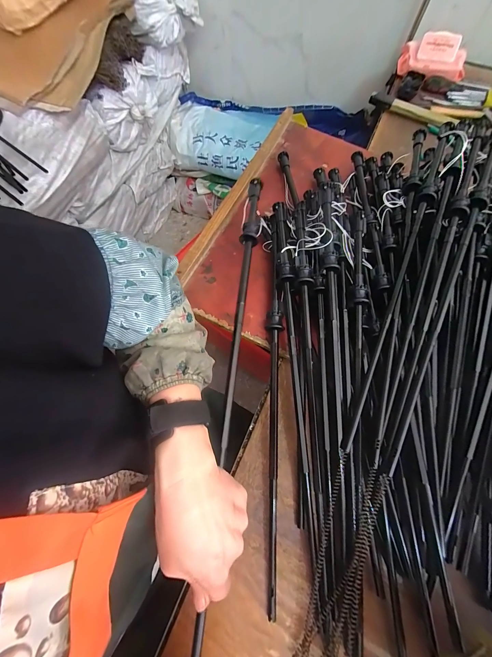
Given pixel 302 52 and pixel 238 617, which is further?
pixel 302 52

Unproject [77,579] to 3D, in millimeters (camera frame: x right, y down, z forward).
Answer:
(-97, 144, 151)

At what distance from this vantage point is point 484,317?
37.2cm

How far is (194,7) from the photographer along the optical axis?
875mm

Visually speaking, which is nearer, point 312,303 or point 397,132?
point 312,303

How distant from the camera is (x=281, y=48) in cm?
101.7

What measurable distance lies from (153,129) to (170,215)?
0.45m

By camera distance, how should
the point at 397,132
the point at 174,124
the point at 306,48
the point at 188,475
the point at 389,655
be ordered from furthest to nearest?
the point at 174,124 → the point at 306,48 → the point at 397,132 → the point at 389,655 → the point at 188,475

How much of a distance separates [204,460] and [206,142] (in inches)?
53.47

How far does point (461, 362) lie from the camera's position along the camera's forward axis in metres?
0.37

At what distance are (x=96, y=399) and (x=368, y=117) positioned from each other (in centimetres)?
129.0

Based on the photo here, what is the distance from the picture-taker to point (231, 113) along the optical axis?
3.839 feet

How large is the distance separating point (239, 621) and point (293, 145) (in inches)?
30.81

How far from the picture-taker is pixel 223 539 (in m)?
0.22

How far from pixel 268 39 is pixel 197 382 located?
1398 mm

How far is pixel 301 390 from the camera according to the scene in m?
0.37

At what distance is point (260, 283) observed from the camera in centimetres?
45.3

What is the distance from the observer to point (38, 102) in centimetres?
71.0

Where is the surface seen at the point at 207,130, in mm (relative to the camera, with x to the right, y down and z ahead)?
(-176, -896, 1185)

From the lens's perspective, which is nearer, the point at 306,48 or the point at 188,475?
the point at 188,475

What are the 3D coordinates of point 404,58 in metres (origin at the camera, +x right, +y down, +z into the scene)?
(0.431, -0.731, 0.710)

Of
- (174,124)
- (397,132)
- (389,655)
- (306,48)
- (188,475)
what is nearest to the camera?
(188,475)

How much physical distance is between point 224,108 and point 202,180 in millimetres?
305
